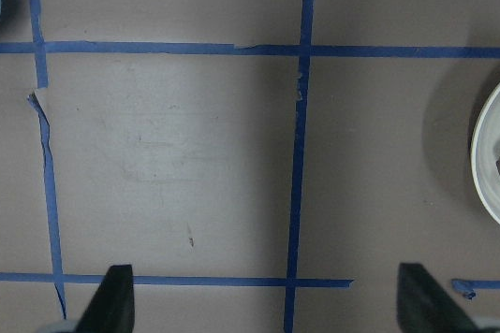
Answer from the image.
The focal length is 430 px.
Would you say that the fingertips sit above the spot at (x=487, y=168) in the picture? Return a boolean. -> False
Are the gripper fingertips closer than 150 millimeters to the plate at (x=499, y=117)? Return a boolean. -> False
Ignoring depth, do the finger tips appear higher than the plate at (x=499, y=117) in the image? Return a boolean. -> False
